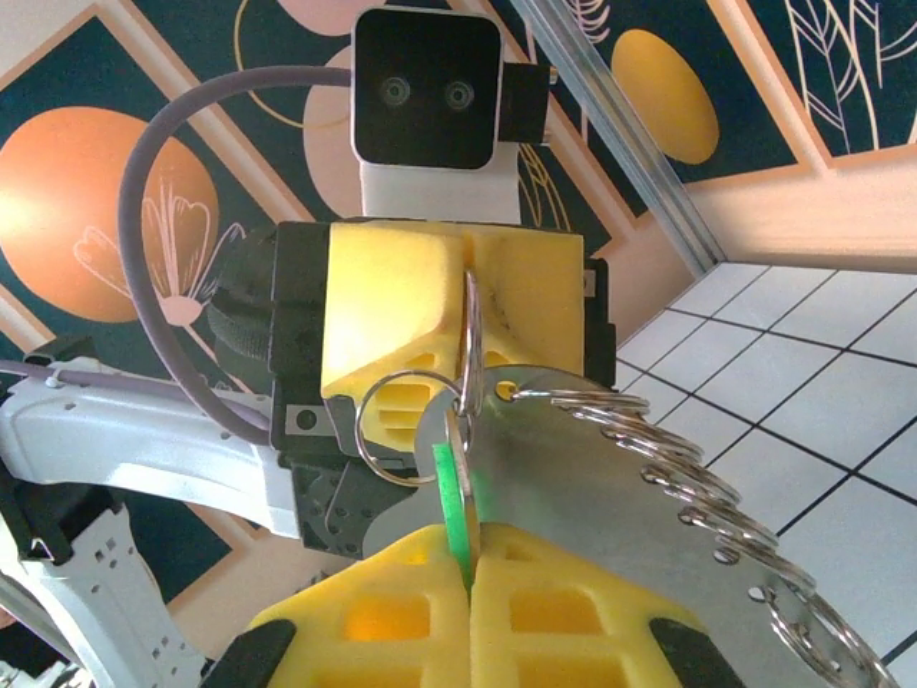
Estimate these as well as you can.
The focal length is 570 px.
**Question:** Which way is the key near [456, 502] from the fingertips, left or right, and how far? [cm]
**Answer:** 0.2 centimeters to the left.

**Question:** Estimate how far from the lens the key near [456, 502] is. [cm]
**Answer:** 8.0 centimeters.

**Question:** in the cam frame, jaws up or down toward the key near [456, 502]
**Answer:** Up.

